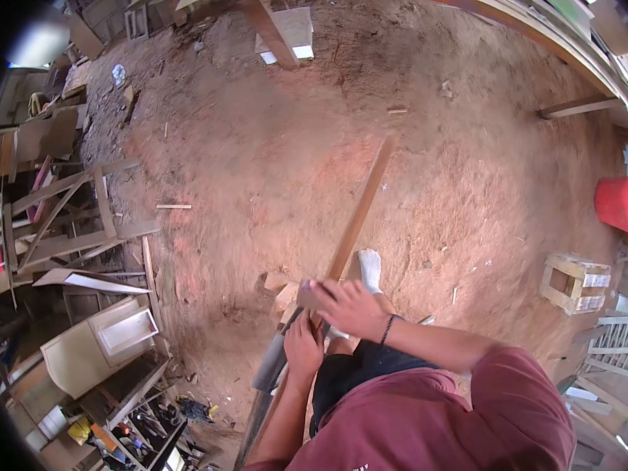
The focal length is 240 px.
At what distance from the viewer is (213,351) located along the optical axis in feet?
5.018

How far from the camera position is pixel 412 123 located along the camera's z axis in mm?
1116

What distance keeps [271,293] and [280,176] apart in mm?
670

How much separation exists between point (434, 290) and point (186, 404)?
227.5 centimetres

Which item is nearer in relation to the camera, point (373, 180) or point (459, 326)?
point (373, 180)

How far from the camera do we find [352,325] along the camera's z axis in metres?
0.457

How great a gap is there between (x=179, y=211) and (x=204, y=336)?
0.888 meters

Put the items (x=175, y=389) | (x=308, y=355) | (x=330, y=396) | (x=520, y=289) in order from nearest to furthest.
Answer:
(x=308, y=355) < (x=330, y=396) < (x=520, y=289) < (x=175, y=389)

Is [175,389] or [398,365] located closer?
[398,365]

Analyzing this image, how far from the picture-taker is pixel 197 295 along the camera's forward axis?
147.4 cm

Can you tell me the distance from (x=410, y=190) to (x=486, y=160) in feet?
1.720

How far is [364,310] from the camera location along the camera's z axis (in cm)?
45.4

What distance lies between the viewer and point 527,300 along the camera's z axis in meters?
1.109

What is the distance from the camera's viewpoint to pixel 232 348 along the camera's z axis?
1.488 meters

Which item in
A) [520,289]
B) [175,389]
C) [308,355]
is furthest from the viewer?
[175,389]

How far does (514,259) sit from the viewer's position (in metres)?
1.115

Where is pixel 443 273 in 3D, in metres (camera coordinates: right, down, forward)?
(0.733, 0.213, 1.221)

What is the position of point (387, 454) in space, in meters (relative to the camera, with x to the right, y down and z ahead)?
(0.077, 0.252, 0.181)

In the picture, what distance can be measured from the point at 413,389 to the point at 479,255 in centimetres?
109.6

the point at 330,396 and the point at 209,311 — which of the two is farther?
the point at 209,311

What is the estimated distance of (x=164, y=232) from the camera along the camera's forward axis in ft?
4.674

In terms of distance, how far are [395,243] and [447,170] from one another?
503mm

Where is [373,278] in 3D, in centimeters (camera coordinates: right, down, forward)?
(31.5, 22.8, 124.6)
